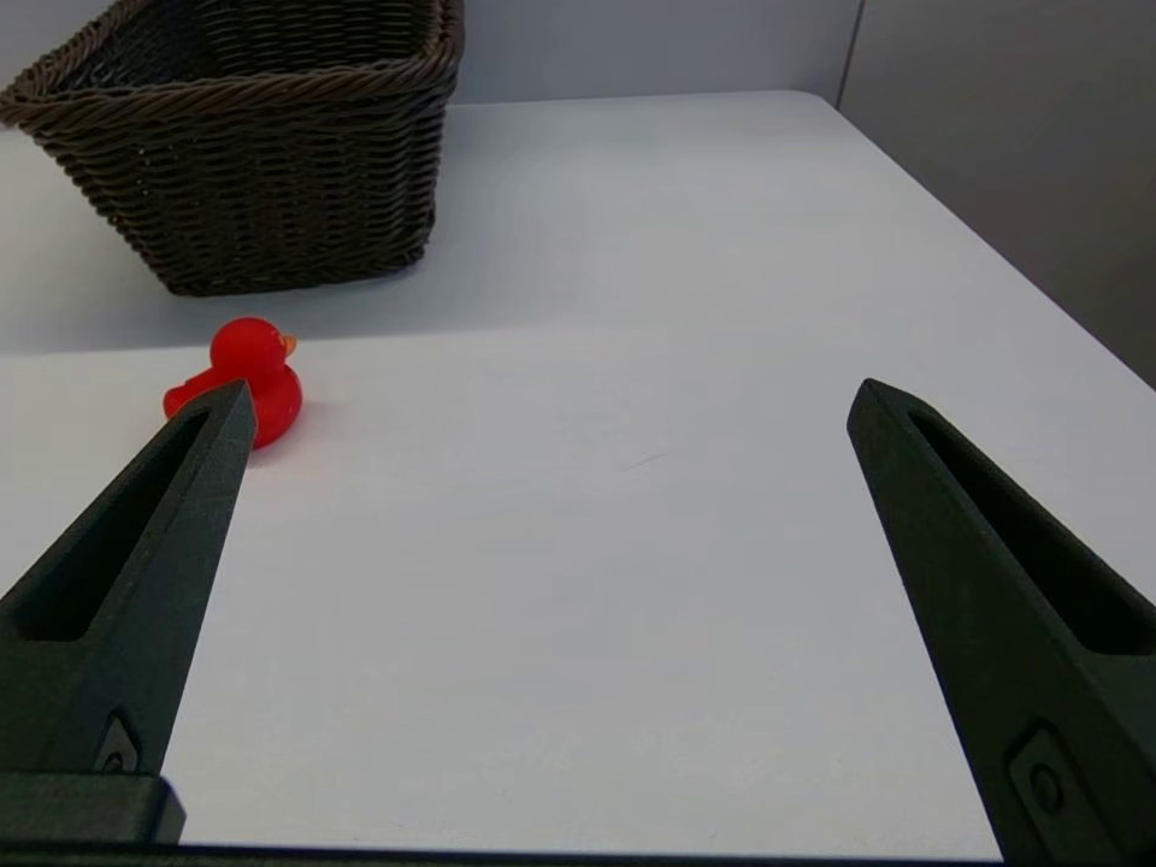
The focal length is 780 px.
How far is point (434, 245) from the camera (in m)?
0.413
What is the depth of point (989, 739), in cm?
8.5
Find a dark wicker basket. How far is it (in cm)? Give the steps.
Location: (237, 116)
Endpoints: (42, 147), (440, 147)
Size in the image = 440 - 42 = 398 px
Actual size: about 16.3 cm
Distance from the camera = focal length * actual size / size in the image = 780 * 16.3 / 398 = 31.9 cm
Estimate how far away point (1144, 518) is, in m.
0.243
